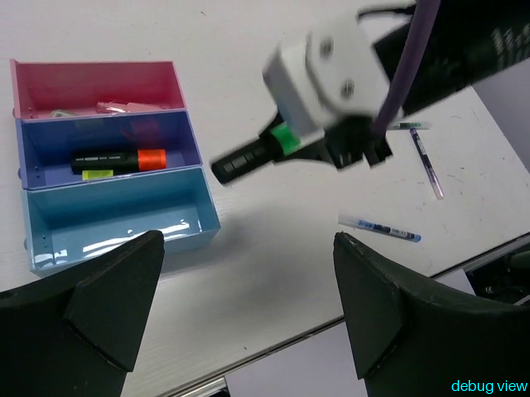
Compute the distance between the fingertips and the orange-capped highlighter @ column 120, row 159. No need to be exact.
290 mm

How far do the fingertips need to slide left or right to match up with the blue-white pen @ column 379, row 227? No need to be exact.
184 mm right

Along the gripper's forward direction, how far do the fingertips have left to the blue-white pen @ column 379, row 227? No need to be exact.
196 mm

